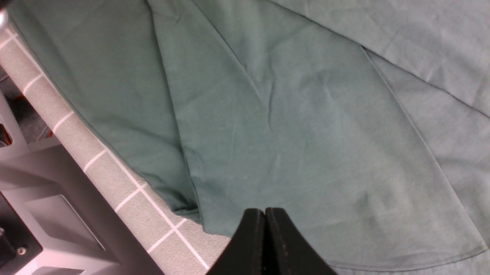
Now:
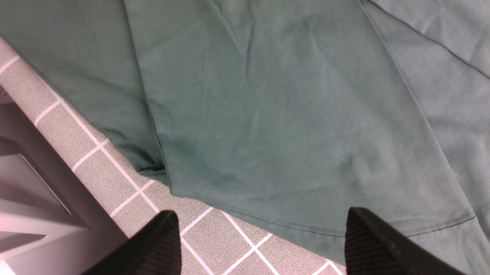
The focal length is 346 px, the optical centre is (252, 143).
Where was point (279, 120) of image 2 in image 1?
[299, 162]
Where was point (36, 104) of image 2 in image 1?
[86, 153]
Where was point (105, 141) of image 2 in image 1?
[145, 184]
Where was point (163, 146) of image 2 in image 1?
[196, 188]
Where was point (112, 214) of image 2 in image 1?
[150, 250]
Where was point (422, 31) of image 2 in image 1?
[427, 79]
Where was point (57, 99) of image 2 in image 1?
[104, 148]
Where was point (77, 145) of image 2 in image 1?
[120, 188]
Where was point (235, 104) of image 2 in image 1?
[259, 148]
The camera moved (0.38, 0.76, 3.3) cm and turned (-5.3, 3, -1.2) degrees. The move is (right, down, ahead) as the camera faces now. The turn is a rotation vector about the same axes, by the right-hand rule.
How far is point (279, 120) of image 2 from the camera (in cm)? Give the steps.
Same point in image 1: (299, 162)
Lens distortion: small
Corrected for the turn = (299, 162) rotated by (5.3, -3, 1.2) degrees = (281, 131)
Disparity in y = 131 - 120 = 11 px
Pixels from centre = 131 - 143 = -12 px
Depth = (focal length * move down - pixels from centre * move ahead) / disparity = (346 * 0.76 - (-12) * 3.3) / 11 = (262.96 - (-39.6)) / 11 = 302.56 / 11 = 27.5 cm
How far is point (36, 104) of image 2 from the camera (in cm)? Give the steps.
Same point in image 1: (86, 153)
Lens distortion: small
Corrected for the turn = (86, 153) rotated by (5.3, -3, 1.2) degrees = (63, 117)
Disparity in x = 63 - 36 = 27 px
Pixels from centre = 63 - 252 = -189 px
Depth = (focal length * move right - pixels from centre * move ahead) / disparity = (346 * 0.38 - (-189) * 3.3) / 27 = (131.48 - (-623.7)) / 27 = 755.18 / 27 = 28.0 cm
